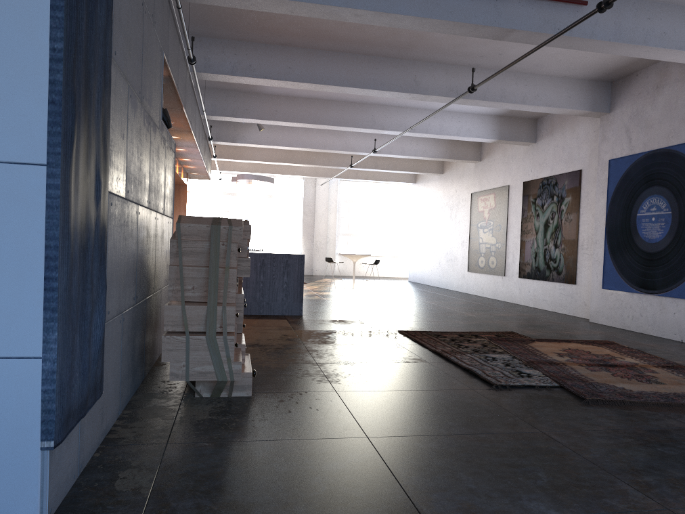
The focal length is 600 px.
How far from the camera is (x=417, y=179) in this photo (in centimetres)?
2086

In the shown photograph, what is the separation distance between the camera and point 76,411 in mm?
2531

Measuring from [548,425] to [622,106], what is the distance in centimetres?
731

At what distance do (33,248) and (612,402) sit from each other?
4.01m

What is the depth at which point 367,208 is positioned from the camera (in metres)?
23.9

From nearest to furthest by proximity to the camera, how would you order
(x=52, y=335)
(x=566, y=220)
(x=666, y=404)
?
(x=52, y=335)
(x=666, y=404)
(x=566, y=220)

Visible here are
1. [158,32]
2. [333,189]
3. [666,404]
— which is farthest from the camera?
[333,189]

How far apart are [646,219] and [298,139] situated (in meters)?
8.44

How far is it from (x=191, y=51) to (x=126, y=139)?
12.2 feet

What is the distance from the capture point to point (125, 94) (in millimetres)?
3621

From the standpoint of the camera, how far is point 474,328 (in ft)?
28.3

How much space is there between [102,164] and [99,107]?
260mm

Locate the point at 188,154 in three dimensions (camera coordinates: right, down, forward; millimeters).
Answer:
(-2853, -1907, 11295)

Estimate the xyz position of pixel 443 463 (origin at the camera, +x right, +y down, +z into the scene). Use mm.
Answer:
(516, 1059, 3035)

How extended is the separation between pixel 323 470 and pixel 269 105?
9644mm

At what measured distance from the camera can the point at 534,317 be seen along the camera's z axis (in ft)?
33.8

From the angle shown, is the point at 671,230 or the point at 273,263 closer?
the point at 671,230

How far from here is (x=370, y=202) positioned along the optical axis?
942 inches

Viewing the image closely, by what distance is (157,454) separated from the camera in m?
3.07

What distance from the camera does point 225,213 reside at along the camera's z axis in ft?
74.8

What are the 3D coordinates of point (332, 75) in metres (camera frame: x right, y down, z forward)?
(-0.15, -2.67, 8.90)

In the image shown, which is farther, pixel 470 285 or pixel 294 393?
pixel 470 285

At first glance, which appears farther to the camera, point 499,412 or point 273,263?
point 273,263
